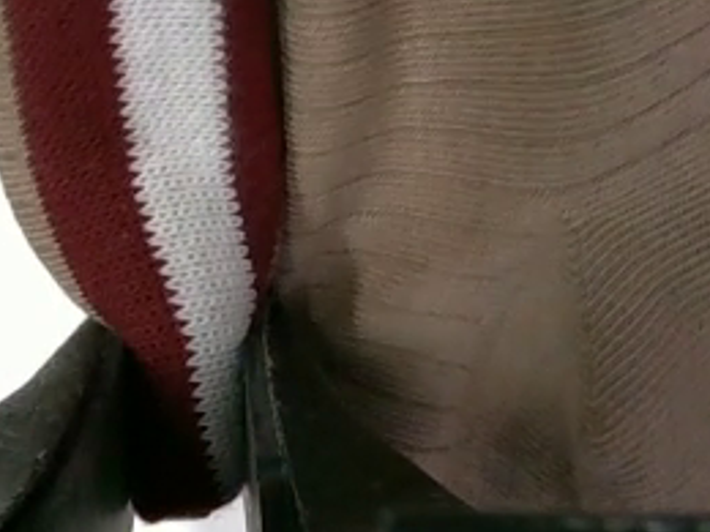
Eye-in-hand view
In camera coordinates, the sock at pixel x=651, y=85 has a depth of 11.7 cm.
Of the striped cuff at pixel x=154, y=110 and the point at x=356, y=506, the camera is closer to the point at x=356, y=506.
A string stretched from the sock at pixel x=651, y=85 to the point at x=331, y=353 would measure 5.2 cm.
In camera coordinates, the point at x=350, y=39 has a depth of 12.1 cm.
